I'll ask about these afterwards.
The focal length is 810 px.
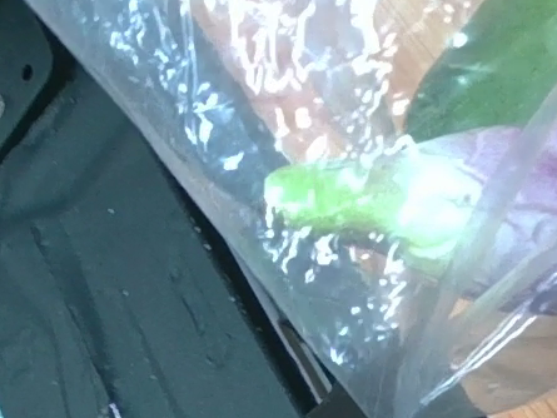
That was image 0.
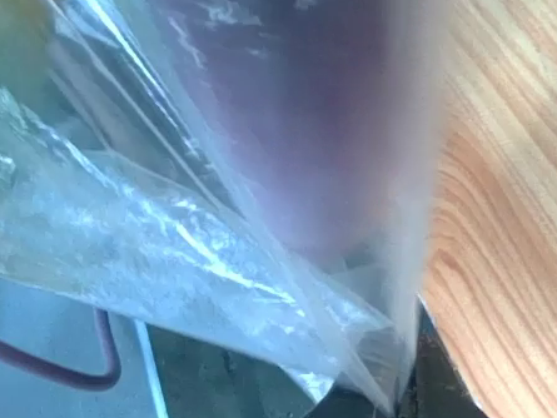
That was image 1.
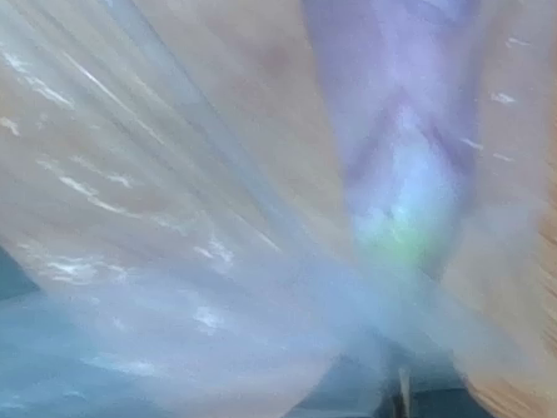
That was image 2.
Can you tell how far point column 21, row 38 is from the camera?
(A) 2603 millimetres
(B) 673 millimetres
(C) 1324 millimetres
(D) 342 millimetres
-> (D)
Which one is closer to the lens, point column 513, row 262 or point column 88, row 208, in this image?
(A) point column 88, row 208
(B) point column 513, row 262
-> (B)
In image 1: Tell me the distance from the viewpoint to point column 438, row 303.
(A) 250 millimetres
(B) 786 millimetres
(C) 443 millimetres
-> (A)
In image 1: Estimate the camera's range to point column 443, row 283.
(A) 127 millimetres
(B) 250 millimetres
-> (B)
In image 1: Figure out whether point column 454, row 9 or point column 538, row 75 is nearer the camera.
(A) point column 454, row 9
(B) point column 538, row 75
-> (B)
